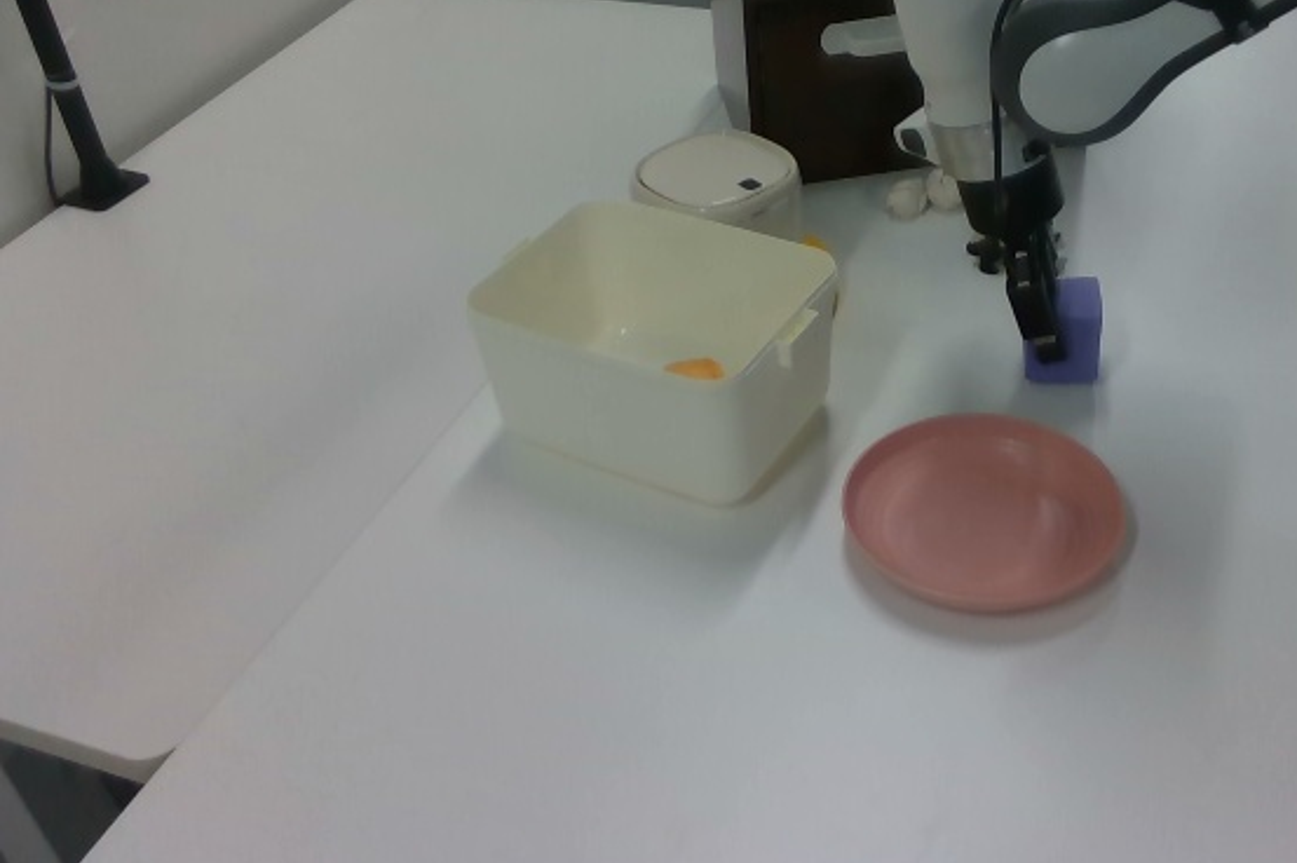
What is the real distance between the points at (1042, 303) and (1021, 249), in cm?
4.3
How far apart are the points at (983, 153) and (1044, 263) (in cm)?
11.8
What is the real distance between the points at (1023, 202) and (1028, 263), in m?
0.050
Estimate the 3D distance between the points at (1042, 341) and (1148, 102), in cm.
27.1
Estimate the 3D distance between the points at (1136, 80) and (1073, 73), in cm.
3.9
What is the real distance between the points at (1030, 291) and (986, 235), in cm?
5.6
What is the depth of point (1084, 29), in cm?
86.0
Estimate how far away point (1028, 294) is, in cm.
105.2
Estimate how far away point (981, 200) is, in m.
1.051
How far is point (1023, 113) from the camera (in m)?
0.903
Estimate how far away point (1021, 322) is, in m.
1.075
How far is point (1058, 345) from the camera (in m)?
1.117
